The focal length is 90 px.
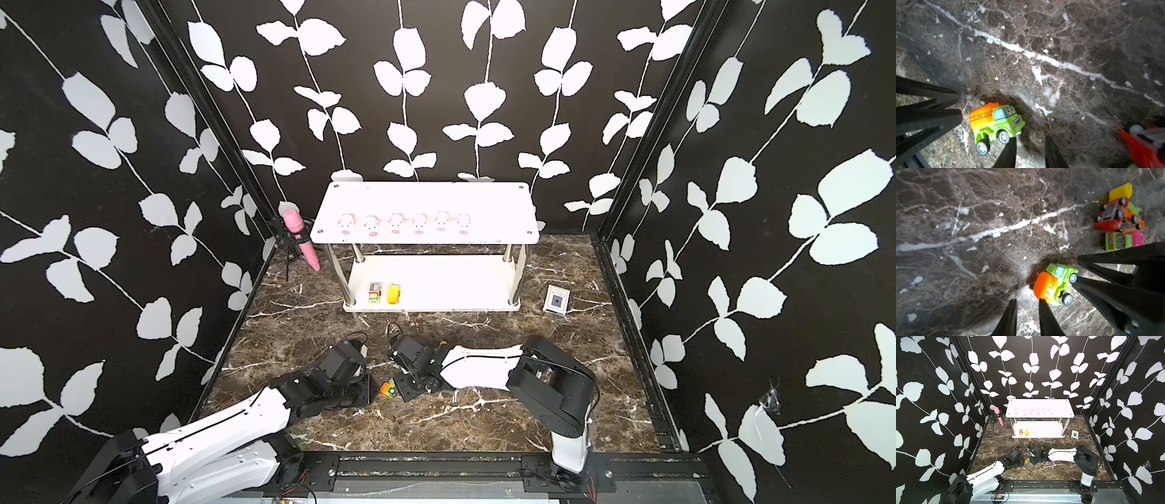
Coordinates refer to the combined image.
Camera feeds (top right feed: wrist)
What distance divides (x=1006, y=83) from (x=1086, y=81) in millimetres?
82

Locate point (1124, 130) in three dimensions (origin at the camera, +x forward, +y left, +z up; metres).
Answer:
(0.083, -0.084, -0.036)

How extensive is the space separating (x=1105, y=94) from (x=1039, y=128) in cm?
6.9

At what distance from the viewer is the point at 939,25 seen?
0.417ft

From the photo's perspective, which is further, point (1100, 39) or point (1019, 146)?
point (1019, 146)

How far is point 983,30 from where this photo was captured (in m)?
0.11

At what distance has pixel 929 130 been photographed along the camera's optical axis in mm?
75

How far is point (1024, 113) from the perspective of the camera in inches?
4.10

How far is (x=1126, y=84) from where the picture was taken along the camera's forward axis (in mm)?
81

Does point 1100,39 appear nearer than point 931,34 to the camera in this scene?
Yes

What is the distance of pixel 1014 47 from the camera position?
4.07 inches

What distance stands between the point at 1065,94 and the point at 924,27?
0.21m

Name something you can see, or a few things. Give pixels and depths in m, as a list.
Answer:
- orange tank [983, 115]: 0.090 m

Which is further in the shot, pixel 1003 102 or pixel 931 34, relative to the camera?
pixel 931 34

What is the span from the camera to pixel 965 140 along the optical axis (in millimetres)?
125

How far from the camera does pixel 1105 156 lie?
87 millimetres

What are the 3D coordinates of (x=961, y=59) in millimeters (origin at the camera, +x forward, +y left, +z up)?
(121, 86, 32)

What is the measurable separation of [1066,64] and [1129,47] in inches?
1.99
